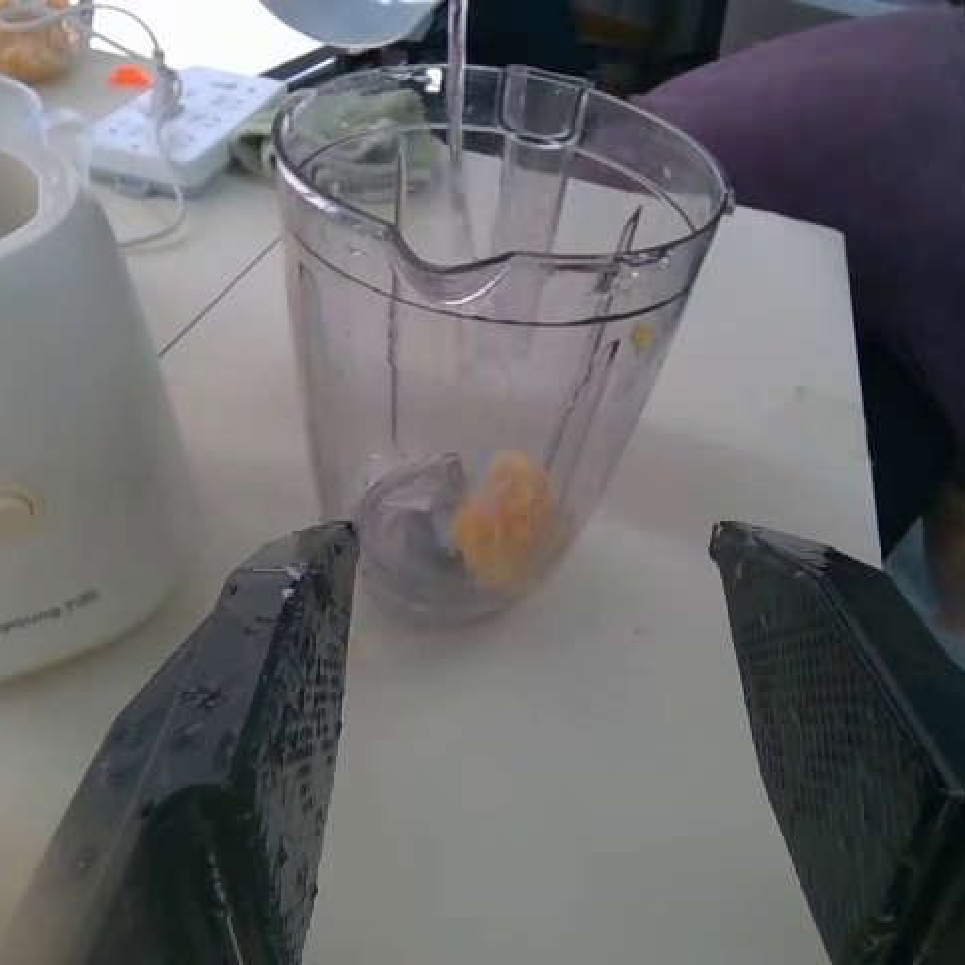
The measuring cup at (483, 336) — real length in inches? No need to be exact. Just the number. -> 7
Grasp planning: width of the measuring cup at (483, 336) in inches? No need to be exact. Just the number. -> 4
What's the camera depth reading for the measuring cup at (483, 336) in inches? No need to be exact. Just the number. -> 8
